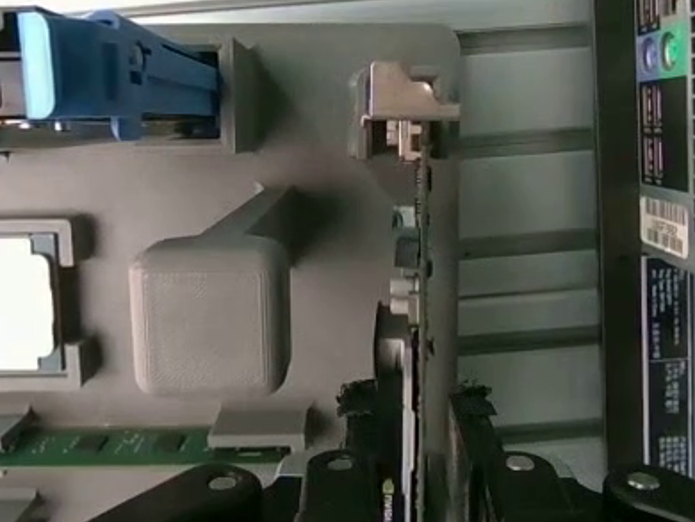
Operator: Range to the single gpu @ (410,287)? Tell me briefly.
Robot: Roughly 20.4cm.
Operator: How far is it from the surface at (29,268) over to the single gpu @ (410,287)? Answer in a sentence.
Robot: I'd say 14.8cm.
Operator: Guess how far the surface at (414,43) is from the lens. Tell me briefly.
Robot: Estimated at 25.6cm.
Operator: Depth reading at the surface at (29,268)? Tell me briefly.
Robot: Estimated at 26.3cm.
